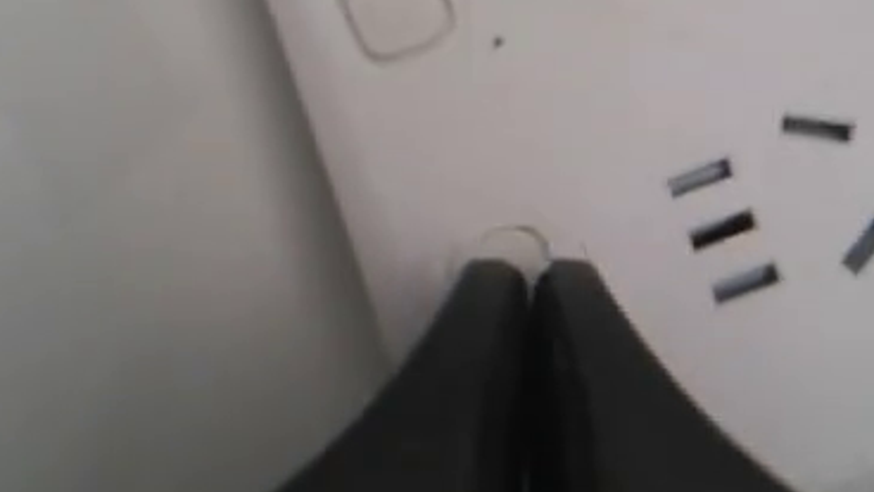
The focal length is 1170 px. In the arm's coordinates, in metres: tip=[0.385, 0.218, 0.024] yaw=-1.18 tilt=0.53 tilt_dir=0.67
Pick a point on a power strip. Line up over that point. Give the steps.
Power strip: pixel (592, 22)
Spot straight below the gripper: (564, 372)
Gap right in the picture ≈ 0.005 m
Gap up in the picture ≈ 0.043 m
Picture right, in the arm's axes = (cos(yaw), sin(yaw)) = (cos(-1.18), sin(-1.18)) = (0.381, -0.925)
Picture up, in the arm's axes = (-sin(yaw), cos(yaw)) = (0.925, 0.381)
Move = gap right * picture right + gap up * picture up = 0.005 * (0.381, -0.925) + 0.043 * (0.925, 0.381) = (0.042, 0.012) m
Goal = tip + move = (0.385, 0.218) + (0.042, 0.012) = (0.427, 0.230) m
Distance to move = sqrt(0.042^2 + 0.012^2) = 0.044 m
Lined up to begin with (within 0.02 m)? 0.044 >= 0.02, so no
